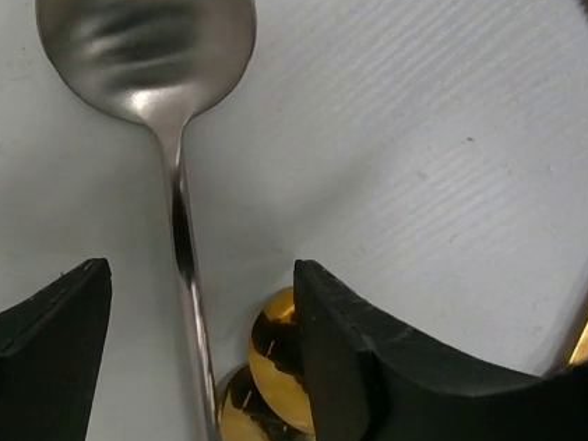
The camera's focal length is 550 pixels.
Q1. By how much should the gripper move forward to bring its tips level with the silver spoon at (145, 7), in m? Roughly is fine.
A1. 0.03 m.

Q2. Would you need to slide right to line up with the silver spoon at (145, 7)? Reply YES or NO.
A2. NO.

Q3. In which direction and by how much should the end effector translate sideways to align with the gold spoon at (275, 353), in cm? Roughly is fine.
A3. Right 2 cm.

